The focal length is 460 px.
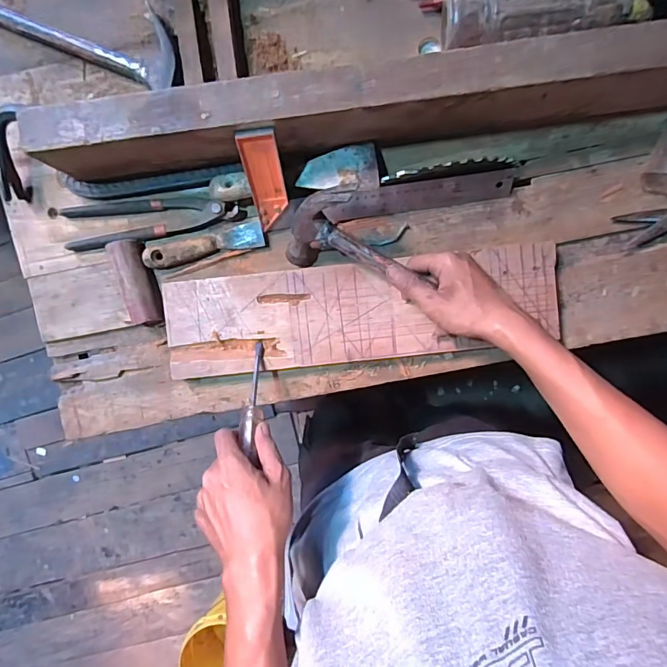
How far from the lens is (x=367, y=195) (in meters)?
0.548

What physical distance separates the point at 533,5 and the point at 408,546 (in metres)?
0.549

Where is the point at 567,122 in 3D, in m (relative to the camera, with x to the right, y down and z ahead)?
(0.279, -0.251, 0.557)

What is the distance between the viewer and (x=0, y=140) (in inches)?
21.13

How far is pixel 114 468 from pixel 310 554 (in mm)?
1198

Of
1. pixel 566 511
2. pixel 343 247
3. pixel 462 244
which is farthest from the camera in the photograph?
pixel 462 244

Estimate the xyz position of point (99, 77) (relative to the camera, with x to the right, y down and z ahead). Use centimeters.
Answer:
(-28.2, -30.7, 56.8)

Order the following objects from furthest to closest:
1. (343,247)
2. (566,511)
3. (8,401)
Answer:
(8,401), (343,247), (566,511)

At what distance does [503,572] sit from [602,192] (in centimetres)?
48.2

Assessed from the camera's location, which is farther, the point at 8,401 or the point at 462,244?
the point at 8,401

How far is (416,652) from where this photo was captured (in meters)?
0.261

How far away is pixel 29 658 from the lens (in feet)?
4.934

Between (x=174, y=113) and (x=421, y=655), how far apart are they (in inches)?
19.80

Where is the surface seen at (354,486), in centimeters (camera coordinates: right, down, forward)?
(2.6, 19.3, 56.2)

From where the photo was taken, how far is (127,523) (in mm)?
1493

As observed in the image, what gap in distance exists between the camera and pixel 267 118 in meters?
0.467

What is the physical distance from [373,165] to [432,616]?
452mm

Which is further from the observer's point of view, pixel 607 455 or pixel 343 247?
pixel 343 247

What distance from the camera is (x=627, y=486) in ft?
1.307

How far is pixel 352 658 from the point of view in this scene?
11.79 inches

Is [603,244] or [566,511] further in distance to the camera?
[603,244]

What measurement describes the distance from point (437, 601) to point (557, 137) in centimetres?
52.6

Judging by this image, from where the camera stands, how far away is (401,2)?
22.02 inches
